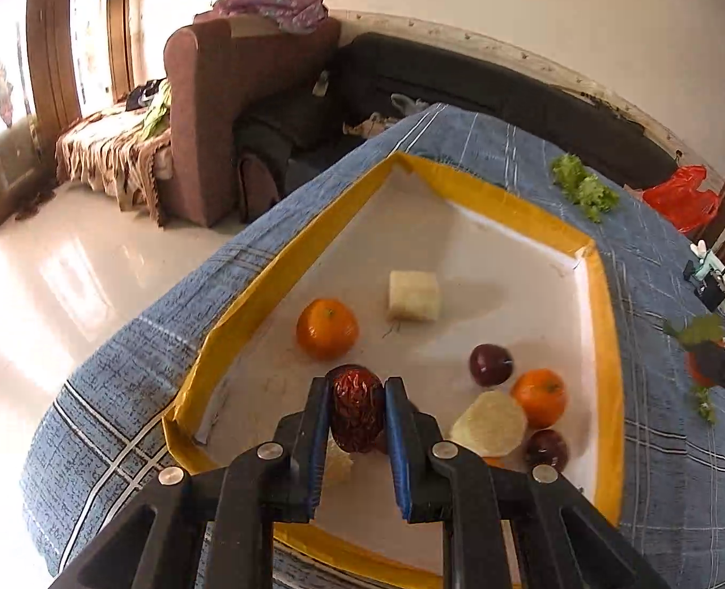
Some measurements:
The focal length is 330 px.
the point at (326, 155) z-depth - 45in
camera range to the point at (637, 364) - 9in
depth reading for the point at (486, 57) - 49in
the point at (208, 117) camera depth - 40in
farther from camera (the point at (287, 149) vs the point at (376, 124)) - the point at (376, 124)
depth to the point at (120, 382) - 6in
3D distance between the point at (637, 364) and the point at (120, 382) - 16in
